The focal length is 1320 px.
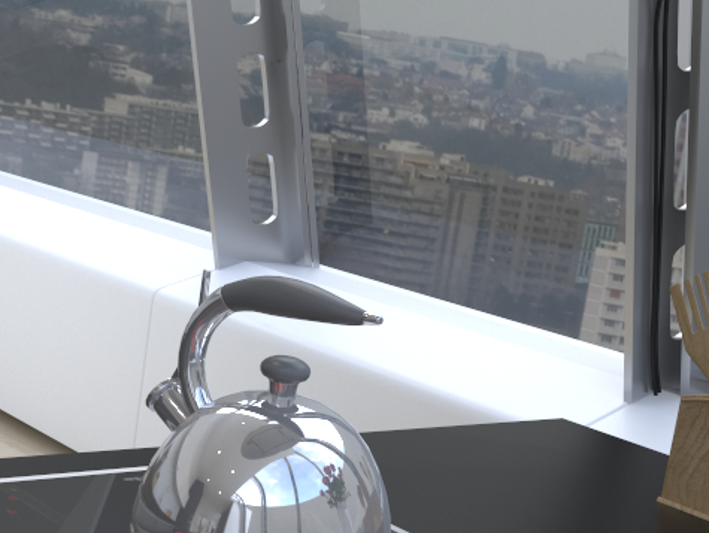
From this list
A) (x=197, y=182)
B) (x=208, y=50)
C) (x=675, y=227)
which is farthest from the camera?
(x=197, y=182)

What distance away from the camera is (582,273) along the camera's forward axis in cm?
329

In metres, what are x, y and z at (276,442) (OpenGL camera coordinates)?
(-0.06, -0.14, -1.04)

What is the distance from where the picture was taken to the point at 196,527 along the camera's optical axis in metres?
1.02

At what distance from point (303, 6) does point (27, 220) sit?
1.40m

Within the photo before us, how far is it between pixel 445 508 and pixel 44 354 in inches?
125

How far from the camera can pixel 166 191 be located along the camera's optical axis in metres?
4.67

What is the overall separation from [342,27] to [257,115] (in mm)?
525

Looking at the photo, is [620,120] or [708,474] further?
[620,120]

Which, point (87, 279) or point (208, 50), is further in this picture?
point (87, 279)

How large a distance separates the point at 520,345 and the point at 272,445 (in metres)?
2.23

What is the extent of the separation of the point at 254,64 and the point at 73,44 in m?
1.08

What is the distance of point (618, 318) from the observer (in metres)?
3.23

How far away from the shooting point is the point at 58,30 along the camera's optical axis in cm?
495

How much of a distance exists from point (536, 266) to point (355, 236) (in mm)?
712

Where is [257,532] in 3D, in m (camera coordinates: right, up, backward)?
(-0.07, -0.20, -1.01)

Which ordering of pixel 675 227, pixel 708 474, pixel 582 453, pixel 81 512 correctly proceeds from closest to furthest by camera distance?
pixel 81 512
pixel 708 474
pixel 582 453
pixel 675 227

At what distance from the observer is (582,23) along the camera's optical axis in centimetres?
310

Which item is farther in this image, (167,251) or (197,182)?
(197,182)

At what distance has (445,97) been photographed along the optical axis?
351cm

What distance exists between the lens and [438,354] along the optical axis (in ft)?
10.5

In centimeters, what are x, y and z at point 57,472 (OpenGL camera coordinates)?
(-28, -19, -124)

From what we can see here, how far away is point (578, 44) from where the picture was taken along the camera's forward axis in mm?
3129
